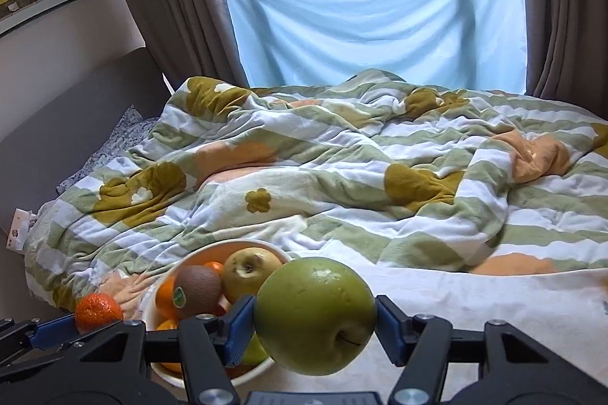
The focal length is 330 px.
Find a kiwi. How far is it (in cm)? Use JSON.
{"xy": [197, 285], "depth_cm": 31.4}
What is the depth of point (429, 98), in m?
1.004
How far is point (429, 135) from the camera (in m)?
0.889
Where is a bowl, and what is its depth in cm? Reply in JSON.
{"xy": [202, 255], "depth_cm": 41.2}
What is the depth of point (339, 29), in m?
1.275
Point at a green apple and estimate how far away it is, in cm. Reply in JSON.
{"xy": [314, 311], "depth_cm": 11.3}
